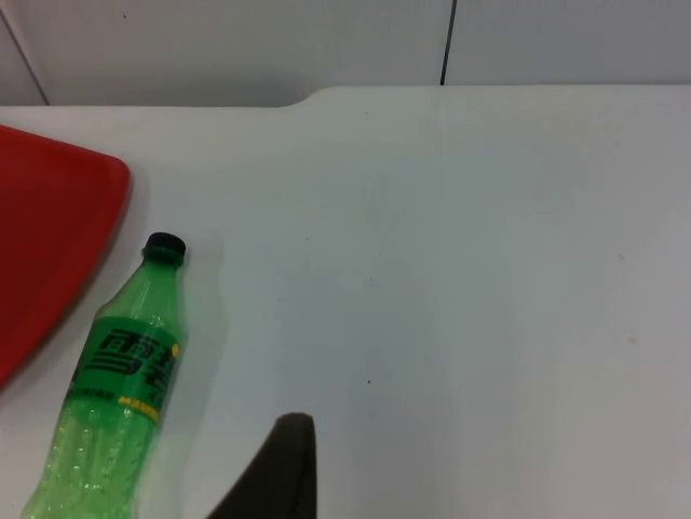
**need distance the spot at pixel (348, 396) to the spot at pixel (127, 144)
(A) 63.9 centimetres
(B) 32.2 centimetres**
B

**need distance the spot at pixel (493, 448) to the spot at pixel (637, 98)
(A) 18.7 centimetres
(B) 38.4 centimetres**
B

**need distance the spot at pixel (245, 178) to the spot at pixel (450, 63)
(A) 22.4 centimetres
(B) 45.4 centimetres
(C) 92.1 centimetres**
A

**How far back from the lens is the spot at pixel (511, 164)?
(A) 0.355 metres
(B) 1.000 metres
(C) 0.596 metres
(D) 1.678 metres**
C

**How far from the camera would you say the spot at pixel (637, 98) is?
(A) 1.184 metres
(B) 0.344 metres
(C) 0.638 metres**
C

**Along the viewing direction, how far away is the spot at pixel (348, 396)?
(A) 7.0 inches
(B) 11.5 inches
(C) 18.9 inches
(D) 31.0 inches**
C

